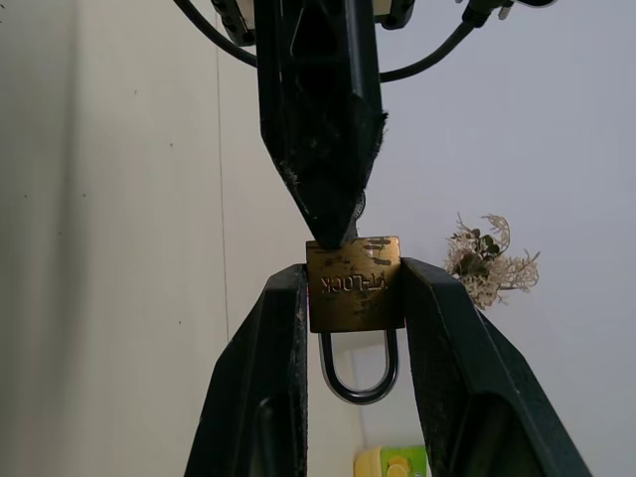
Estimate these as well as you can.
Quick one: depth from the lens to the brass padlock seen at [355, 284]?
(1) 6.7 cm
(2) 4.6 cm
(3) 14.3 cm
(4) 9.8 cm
(4) 9.8 cm
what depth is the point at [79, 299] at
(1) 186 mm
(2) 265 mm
(1) 186 mm
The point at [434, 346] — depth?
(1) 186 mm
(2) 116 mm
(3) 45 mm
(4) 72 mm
(4) 72 mm
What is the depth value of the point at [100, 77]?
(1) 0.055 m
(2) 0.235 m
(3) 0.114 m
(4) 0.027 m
(2) 0.235 m
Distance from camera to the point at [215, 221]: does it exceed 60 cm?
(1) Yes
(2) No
(2) No
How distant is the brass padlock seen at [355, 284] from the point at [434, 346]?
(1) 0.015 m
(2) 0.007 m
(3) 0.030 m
(3) 0.030 m
